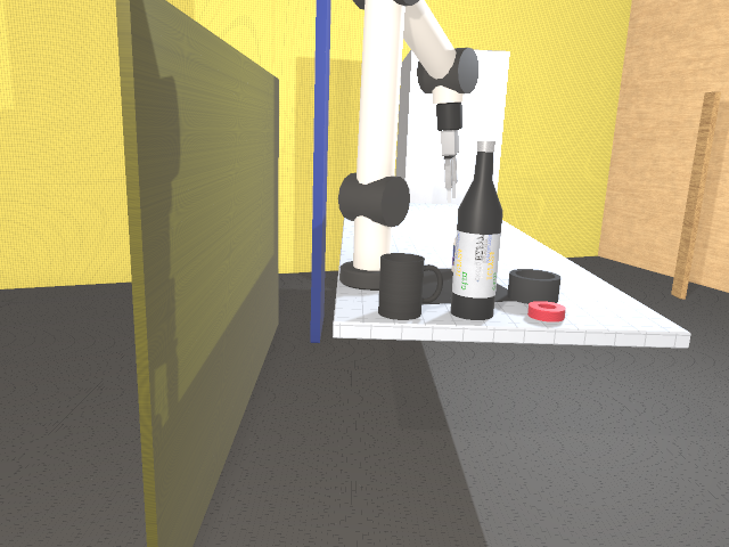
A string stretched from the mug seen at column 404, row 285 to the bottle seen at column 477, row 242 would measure 14.2 centimeters.
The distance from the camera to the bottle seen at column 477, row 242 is 98.2 centimeters.
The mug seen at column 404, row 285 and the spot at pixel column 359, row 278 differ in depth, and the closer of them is the mug seen at column 404, row 285.
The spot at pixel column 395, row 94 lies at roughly 112.7 centimeters from the camera.
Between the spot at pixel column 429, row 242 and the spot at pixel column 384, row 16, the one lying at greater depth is the spot at pixel column 429, row 242.
